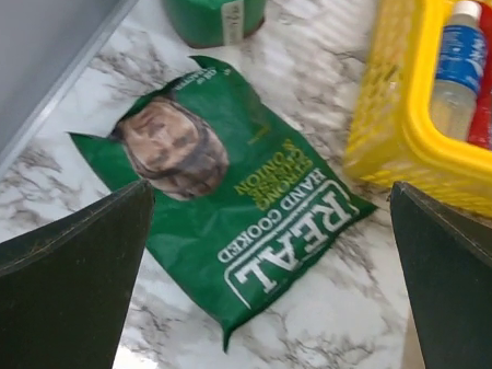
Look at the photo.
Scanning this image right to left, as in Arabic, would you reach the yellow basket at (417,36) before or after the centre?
Before
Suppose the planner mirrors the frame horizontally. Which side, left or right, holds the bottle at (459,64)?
Left
